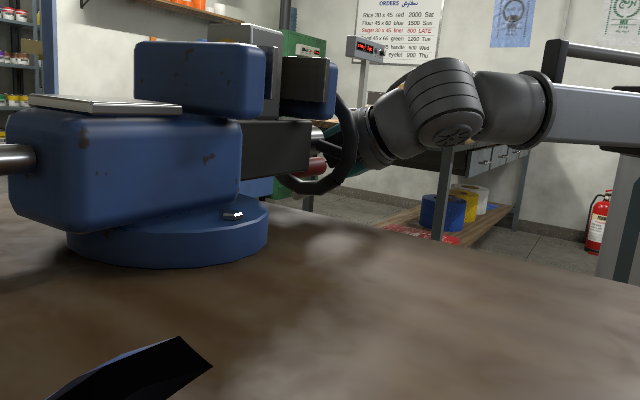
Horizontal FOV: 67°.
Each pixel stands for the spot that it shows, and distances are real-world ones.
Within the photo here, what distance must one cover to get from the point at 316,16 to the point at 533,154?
2.449m

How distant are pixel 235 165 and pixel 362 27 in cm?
453.6

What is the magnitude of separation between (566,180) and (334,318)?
412.8cm

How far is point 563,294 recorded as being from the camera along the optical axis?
0.310m

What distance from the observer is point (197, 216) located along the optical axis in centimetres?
32.5

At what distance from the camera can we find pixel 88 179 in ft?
0.831

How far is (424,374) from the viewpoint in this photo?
0.204 meters

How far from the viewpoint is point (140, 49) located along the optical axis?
356 mm

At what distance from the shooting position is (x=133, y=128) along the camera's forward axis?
274mm

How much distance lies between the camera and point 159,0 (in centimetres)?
343.8

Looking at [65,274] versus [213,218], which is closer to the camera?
[65,274]

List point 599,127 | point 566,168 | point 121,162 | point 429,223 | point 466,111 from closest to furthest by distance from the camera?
1. point 121,162
2. point 466,111
3. point 599,127
4. point 429,223
5. point 566,168

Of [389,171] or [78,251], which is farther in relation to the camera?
[389,171]

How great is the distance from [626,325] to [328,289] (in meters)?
0.168

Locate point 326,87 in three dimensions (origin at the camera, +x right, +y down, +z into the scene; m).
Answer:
(0.005, -0.092, 0.398)

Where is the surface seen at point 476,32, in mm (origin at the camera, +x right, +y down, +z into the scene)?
(1313, -1405, 4068)

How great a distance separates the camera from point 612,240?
1020mm

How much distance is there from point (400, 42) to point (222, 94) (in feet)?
14.350

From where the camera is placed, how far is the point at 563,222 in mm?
3927

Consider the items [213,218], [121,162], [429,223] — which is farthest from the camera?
[429,223]

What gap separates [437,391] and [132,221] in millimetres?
193

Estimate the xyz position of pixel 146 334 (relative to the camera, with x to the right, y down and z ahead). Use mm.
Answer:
(-78, 60, 217)

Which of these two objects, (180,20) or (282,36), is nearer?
(282,36)
